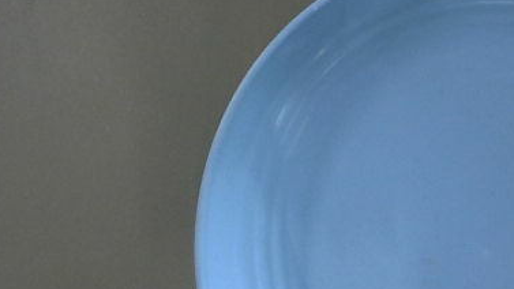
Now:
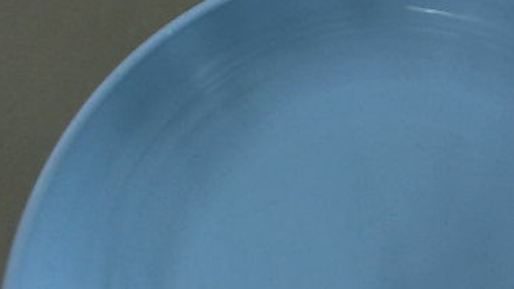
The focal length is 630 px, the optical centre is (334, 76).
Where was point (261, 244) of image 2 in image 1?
[385, 176]
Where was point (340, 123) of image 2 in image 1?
[450, 81]
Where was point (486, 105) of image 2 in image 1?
out of view
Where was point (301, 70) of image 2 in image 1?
[418, 37]
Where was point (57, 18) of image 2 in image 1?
out of view
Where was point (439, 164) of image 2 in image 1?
out of view
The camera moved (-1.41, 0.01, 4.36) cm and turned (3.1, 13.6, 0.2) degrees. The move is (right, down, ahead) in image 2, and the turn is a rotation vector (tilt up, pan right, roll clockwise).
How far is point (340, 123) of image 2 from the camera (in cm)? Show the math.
Match in image 1: (450, 81)
Lens distortion: small
Without the rotation = (450, 81) rotated by (-3.1, -13.6, -0.2) degrees = (299, 115)
Disparity in x = 299 - 340 = -41 px
Pixels from centre = 299 - 334 = -35 px
Depth = (focal length * move right - pixels from centre * move ahead) / disparity = (630 * (-1.41) - (-35) * 4.36) / (-41) = (-888.3 - (-152.6)) / (-41) = -735.7 / (-41) = 17.9 cm
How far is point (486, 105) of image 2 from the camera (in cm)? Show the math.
Match in image 1: out of view, so can't triangulate
Depth ~ 17.6 cm
